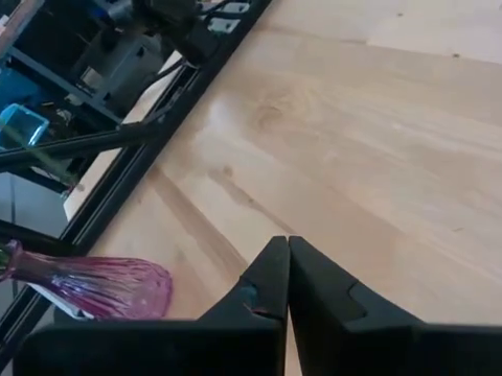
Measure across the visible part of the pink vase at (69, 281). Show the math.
Real size ≈ 14.3 cm
Endpoints: (5, 272), (170, 296)
Apparent size = √((170 - 5)² + (296 - 272)²) = 167 px
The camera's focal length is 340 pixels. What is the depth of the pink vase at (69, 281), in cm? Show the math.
Distance = focal length · real size / apparent size = 340 · 14.3 / 167 = 29.1 cm
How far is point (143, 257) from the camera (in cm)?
39.9
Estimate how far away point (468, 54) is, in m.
0.26
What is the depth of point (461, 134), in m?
0.24
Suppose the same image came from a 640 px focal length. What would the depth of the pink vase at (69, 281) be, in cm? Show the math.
Distance = focal length · real size / apparent size = 640 · 14.3 / 167 = 54.8 cm
